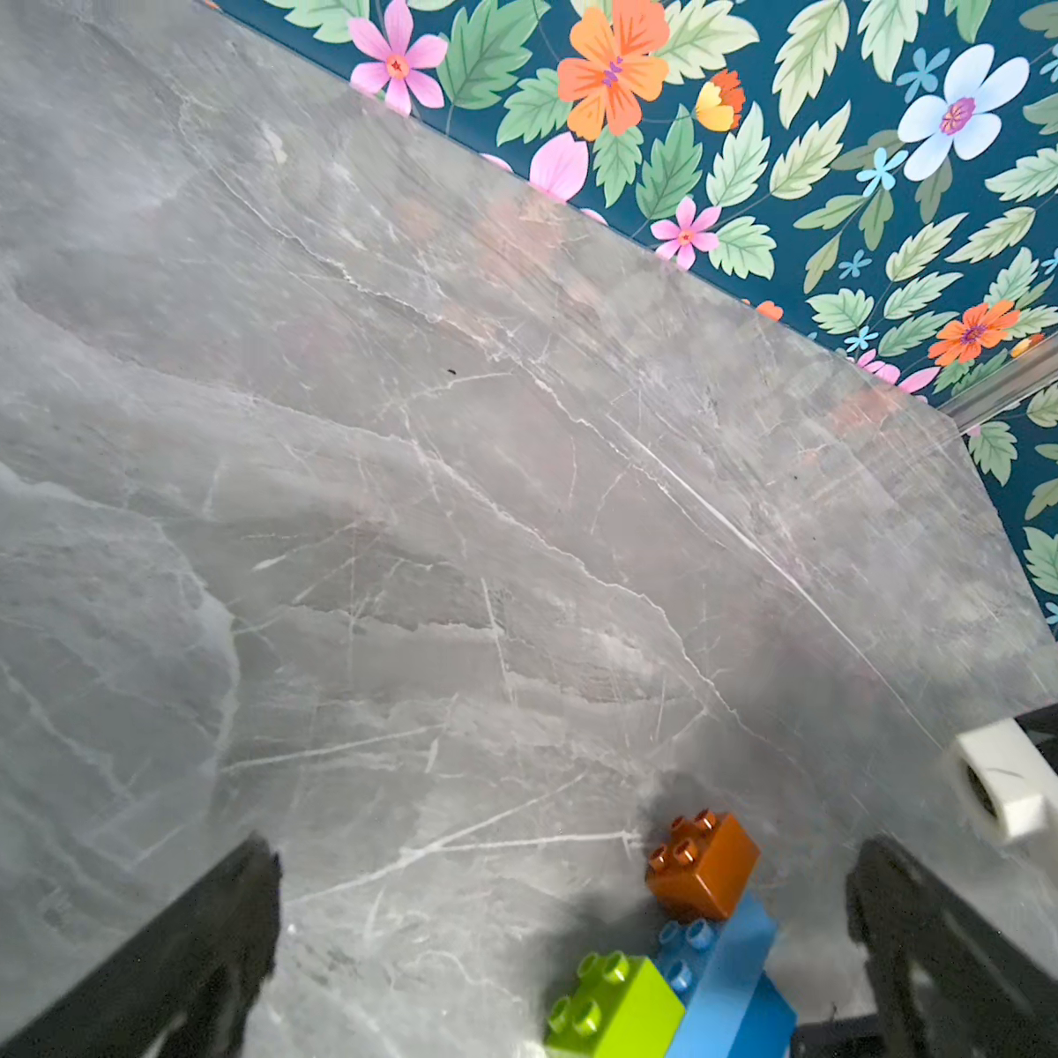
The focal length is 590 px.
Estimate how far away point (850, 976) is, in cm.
27.3
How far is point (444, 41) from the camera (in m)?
0.362
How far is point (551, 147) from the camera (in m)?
0.420
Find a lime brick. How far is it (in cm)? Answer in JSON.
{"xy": [612, 1007], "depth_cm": 18.1}
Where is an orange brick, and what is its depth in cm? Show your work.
Pixel: (704, 861)
Opposite edges: (670, 914), (737, 819)
Apparent span = sqrt((737 - 670)^2 + (914 - 819)^2) = 116 px
Actual span ≈ 4.3 cm
Distance = focal length * actual span / apparent span = 590 * 4.3 / 116 = 21.9 cm
